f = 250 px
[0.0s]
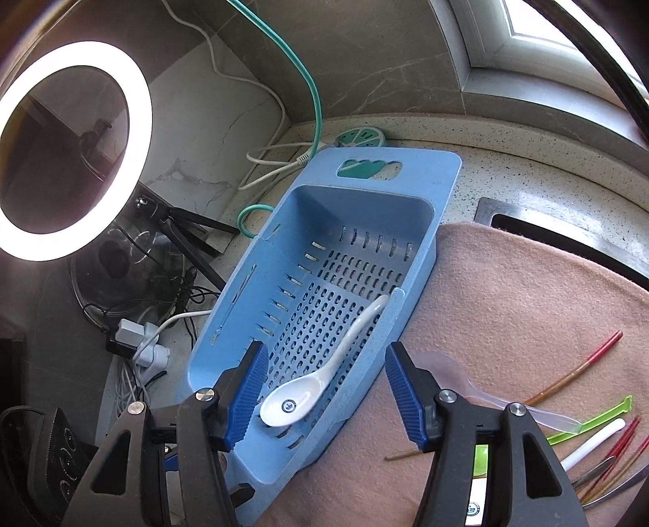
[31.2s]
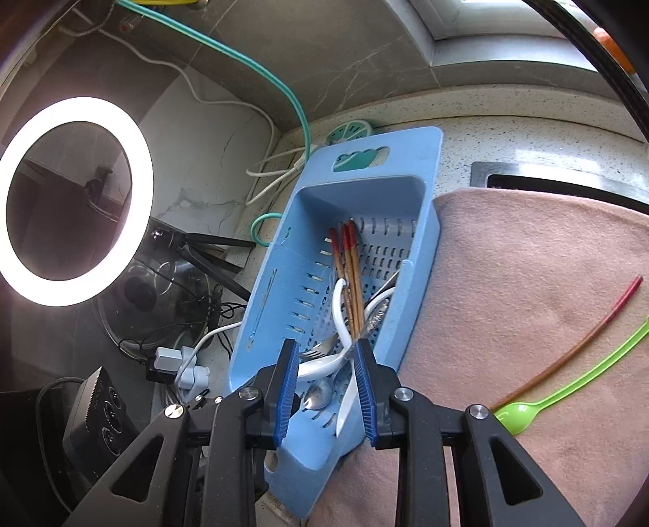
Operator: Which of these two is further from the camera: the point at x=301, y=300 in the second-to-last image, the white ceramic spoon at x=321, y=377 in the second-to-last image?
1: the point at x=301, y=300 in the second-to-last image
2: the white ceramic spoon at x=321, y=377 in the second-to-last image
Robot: 1
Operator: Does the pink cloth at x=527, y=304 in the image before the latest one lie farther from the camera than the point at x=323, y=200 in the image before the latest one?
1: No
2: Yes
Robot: 1
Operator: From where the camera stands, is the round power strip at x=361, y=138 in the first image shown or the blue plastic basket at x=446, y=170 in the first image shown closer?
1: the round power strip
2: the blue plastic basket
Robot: 2
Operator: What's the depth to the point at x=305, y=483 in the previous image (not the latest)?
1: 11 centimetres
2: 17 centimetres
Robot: 2
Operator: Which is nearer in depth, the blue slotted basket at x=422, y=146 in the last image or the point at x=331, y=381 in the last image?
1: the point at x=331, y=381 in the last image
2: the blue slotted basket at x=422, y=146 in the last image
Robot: 2
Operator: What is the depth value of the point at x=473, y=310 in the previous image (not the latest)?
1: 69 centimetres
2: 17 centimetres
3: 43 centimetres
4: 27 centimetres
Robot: 2
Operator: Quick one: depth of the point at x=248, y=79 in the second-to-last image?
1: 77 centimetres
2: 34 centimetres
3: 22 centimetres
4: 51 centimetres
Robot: 2
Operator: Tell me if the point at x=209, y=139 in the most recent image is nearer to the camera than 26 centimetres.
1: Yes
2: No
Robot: 2
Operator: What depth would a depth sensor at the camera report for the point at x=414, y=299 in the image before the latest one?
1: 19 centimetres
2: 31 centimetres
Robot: 1
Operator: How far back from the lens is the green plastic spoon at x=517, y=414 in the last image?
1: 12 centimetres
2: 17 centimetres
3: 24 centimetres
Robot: 1
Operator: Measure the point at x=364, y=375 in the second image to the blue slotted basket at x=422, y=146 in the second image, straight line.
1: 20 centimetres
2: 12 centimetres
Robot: 1
